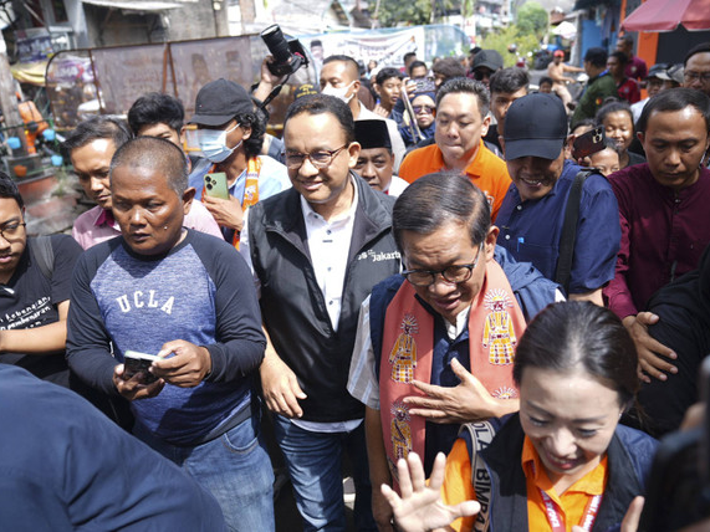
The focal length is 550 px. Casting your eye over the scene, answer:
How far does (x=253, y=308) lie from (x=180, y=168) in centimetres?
62

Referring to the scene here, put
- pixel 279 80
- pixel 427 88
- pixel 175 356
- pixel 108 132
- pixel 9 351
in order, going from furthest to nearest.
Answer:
pixel 427 88
pixel 279 80
pixel 108 132
pixel 9 351
pixel 175 356

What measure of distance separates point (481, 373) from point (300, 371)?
916 millimetres

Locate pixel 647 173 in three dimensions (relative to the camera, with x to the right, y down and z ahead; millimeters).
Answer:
(1323, -420, 2465)

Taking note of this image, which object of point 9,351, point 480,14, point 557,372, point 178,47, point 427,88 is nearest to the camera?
point 557,372

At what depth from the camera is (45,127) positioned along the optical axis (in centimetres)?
1209

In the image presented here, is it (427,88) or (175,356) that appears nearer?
(175,356)

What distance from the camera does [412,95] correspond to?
5.81m

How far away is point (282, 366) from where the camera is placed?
7.44 ft

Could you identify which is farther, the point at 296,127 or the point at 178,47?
the point at 178,47

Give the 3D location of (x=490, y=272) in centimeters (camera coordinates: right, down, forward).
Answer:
(44, 2, 179)

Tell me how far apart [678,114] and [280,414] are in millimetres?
2078

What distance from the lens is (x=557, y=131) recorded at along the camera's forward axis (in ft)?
7.69

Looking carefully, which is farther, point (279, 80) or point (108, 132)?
point (279, 80)

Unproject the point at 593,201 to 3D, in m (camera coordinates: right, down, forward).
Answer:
(0.98, -0.26, 2.24)

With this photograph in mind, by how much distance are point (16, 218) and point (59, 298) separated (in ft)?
1.19

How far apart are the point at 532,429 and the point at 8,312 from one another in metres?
2.03

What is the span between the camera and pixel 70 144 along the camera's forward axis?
2.61 metres

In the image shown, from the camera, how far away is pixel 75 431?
1.30 m

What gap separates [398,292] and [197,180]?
6.38ft

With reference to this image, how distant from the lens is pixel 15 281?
89.5 inches

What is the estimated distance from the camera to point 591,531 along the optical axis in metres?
1.36

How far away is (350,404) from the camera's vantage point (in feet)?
7.73
